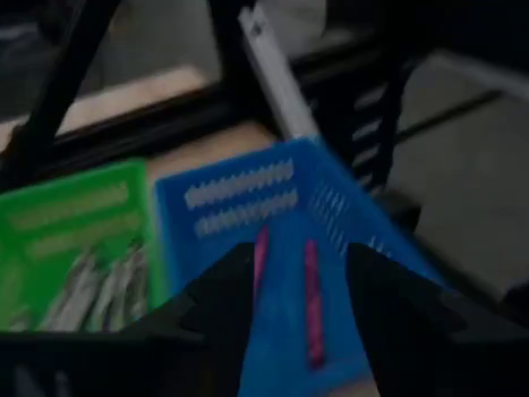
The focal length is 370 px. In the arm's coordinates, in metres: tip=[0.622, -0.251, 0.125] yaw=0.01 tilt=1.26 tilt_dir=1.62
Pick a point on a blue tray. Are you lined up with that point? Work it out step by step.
Blue tray: at (238, 199)
Spot straight below the gripper: (321, 377)
Error right in the image ≈ -0.045 m
Error up in the image ≈ 0.126 m
Image right, in the arm's axes = (cos(yaw), sin(yaw)) = (cos(0.01), sin(0.01)) = (1.000, 0.010)
Image up, in the arm's axes = (-sin(yaw), cos(yaw)) = (-0.010, 1.000)
Move = error right * image right + error up * image up = -0.045 * (1.000, 0.010) + 0.126 * (-0.010, 1.000) = (-0.046, 0.126) m
Goal = tip + move = (0.622, -0.251) + (-0.046, 0.126) = (0.576, -0.125) m
Length of the move = sqrt((-0.046)^2 + 0.126^2) = 0.134 m
Lined up (within 0.02 m)? 0.134 >= 0.02, so no
